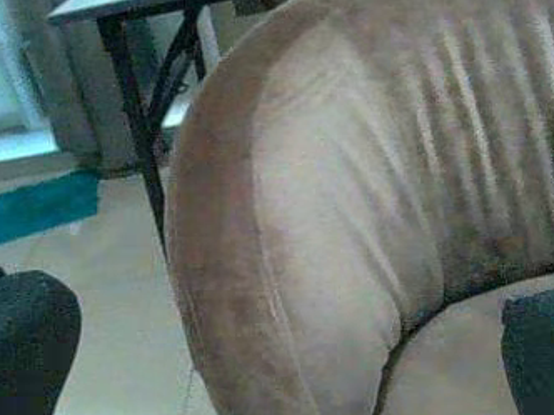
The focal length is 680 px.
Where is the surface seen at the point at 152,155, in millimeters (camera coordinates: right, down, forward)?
(-196, -81, 1078)

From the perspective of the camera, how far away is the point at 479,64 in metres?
0.736

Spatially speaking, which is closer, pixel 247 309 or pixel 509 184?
pixel 247 309

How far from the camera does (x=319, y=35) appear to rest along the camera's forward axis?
70.6 cm

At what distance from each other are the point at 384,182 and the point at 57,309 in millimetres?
623

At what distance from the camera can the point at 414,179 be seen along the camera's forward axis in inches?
28.22

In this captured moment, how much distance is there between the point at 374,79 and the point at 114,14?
0.422m

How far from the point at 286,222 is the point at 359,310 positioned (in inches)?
4.63

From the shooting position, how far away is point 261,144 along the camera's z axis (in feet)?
1.979

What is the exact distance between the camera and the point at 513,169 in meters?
0.744

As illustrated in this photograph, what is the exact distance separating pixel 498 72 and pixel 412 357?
312mm

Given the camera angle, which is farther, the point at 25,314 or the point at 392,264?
the point at 392,264

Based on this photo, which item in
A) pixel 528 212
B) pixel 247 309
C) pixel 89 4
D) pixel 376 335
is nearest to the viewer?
pixel 247 309

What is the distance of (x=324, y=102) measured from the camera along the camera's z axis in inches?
26.26

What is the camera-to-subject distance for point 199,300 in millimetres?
537

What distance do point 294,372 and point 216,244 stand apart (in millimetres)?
121

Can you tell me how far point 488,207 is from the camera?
74.6cm

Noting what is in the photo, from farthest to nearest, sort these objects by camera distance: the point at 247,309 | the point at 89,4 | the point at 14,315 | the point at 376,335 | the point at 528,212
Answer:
the point at 89,4, the point at 528,212, the point at 376,335, the point at 247,309, the point at 14,315

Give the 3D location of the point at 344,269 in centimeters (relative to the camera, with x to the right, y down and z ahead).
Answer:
(6.1, 5.6, 61.6)

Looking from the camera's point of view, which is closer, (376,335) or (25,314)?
(25,314)

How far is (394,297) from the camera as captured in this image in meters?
0.696

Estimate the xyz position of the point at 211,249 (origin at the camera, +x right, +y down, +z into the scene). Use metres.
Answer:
(-0.053, 0.034, 0.548)

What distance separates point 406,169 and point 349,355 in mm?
219
